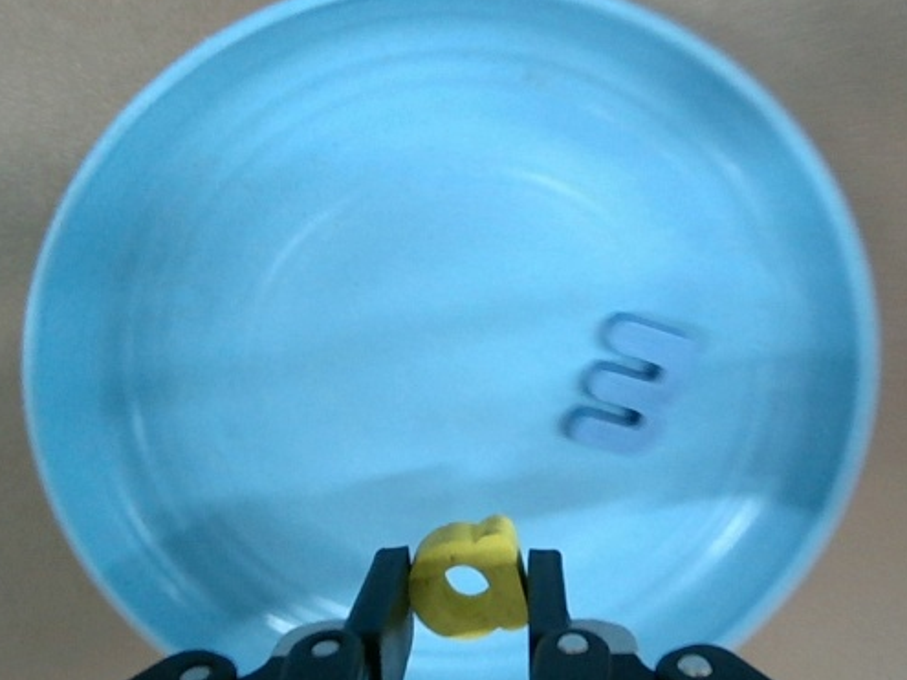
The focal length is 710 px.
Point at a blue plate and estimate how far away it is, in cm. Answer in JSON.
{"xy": [338, 263], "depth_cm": 17.3}
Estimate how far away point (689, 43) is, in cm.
14.4
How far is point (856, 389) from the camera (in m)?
0.175
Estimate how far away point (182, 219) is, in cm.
16.1
